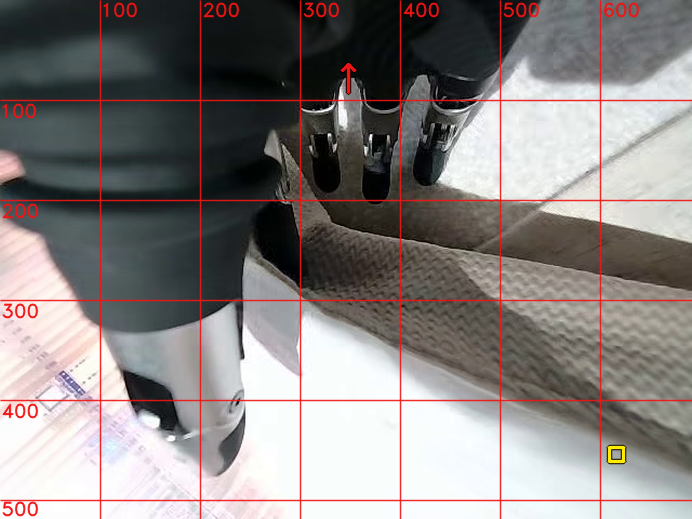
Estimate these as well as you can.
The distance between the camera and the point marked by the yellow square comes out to 3.2 inches.
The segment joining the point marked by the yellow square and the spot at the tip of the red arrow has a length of 4.3 inches.
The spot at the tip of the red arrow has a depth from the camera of 2.9 inches.
